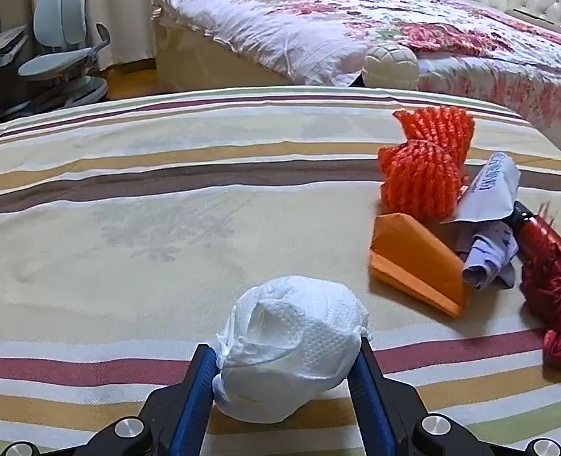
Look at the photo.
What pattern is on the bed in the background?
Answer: The bed in the background has a red and pink floral pattern on white.
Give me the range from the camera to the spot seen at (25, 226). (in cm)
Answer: 21.0 centimeters.
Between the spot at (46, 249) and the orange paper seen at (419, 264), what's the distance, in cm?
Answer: 20.3 centimeters.
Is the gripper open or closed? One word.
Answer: Open
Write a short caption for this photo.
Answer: A robot gripper reaches around a crumpled white wad on a striped cloth, with other crumpled items nearby.
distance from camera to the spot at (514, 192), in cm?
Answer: 19.3 centimeters.
